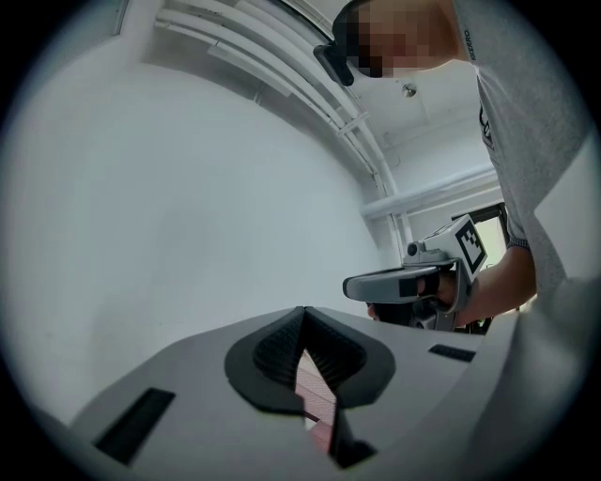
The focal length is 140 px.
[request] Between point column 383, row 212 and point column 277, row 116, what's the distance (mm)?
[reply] 1647
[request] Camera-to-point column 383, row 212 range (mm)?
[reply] 1680
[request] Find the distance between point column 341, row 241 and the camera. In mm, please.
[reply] 1253
